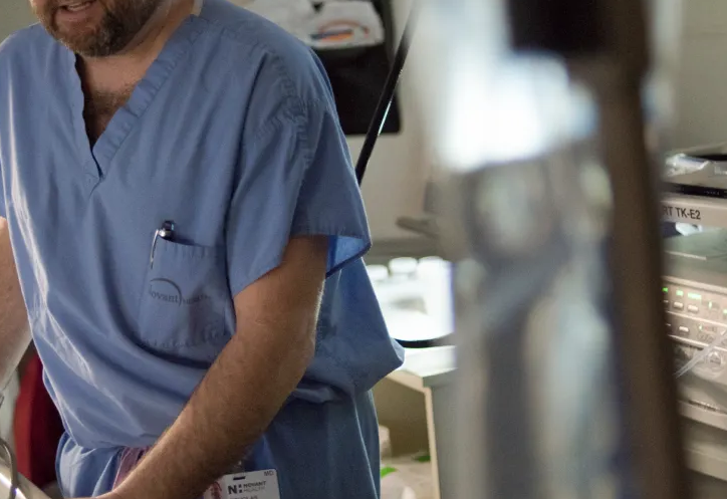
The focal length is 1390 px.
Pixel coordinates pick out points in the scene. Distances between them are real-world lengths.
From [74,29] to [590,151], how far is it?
122cm

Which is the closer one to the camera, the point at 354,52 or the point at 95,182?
the point at 95,182

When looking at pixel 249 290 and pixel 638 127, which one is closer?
pixel 638 127

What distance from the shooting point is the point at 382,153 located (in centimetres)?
331

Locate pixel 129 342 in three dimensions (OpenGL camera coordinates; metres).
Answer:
(-0.26, -0.10, -1.54)

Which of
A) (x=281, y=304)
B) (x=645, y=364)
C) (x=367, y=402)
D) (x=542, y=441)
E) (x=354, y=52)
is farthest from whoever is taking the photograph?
(x=354, y=52)

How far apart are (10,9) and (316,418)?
6.36 feet

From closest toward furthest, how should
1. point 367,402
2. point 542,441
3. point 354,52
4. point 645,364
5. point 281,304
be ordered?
point 645,364 → point 542,441 → point 281,304 → point 367,402 → point 354,52

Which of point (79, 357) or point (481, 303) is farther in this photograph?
point (79, 357)

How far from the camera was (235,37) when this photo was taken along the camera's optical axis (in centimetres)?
156

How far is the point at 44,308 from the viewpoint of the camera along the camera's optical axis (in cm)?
162

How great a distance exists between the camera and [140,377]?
5.10 feet

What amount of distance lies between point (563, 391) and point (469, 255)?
0.05 m

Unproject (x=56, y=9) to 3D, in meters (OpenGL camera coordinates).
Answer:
(-0.34, 0.27, -1.51)

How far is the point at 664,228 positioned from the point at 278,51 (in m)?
1.21

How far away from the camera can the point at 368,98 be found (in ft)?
10.6

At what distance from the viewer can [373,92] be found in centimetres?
322

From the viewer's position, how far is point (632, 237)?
0.35 meters

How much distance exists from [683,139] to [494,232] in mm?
2383

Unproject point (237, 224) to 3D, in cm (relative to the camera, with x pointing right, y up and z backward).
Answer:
(-14, 3, -150)

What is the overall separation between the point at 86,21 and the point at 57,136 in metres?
0.16

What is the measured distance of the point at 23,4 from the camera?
3208 mm

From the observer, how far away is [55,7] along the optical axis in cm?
151
